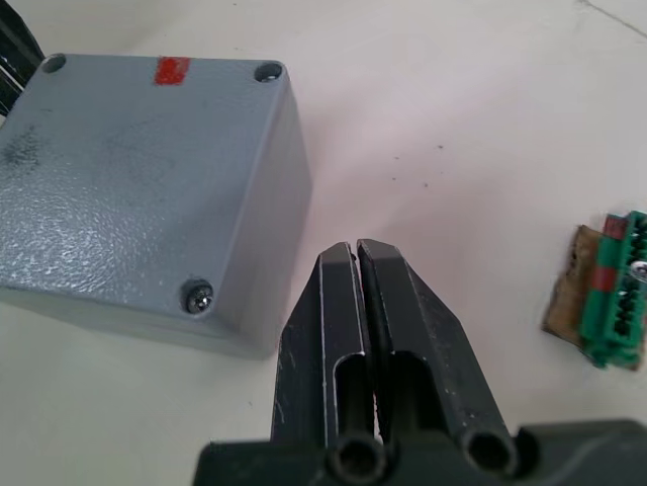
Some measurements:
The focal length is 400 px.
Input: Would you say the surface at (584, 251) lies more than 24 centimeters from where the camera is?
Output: no
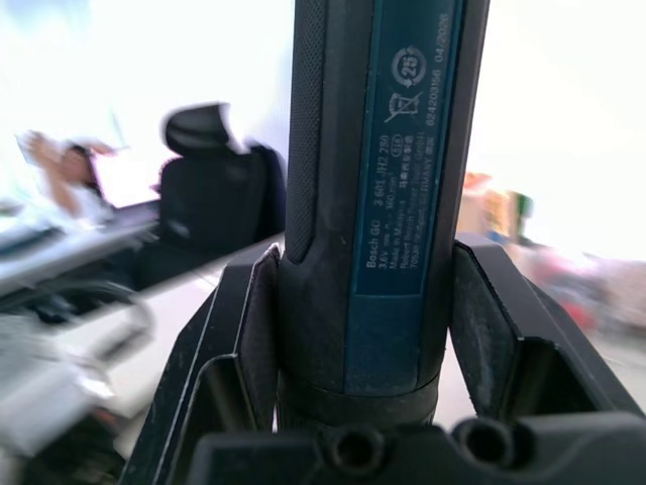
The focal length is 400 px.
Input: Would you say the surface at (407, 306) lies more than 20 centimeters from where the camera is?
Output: no
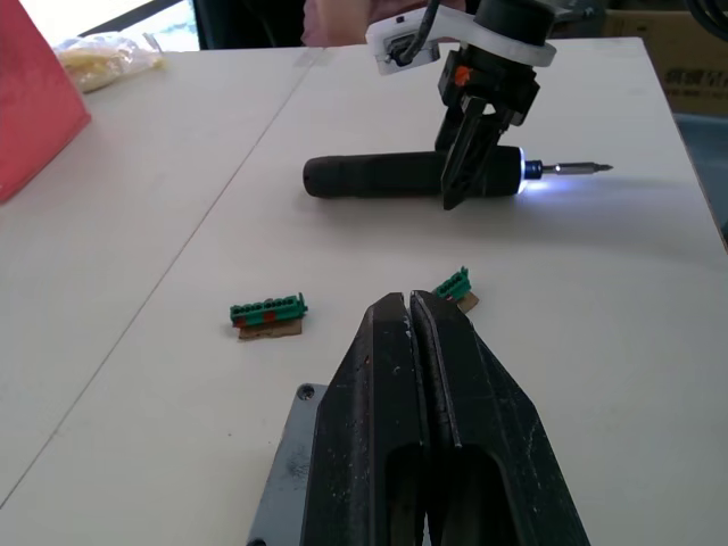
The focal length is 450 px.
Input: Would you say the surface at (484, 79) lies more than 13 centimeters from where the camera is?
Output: yes
